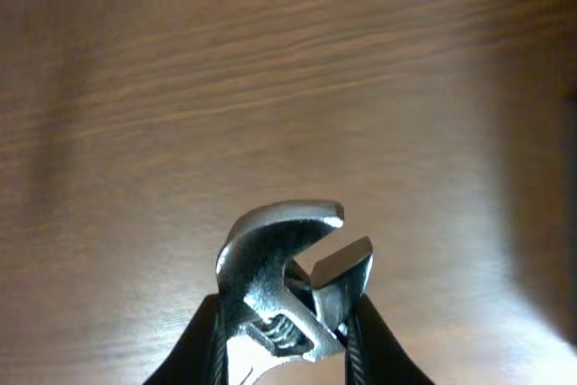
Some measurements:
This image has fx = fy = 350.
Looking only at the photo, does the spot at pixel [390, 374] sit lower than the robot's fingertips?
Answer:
Yes.
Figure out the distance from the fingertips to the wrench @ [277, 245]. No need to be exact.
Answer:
The fingertips are 2 cm from the wrench @ [277, 245].
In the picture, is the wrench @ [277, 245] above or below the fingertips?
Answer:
The wrench @ [277, 245] appears above the fingertips in the picture.
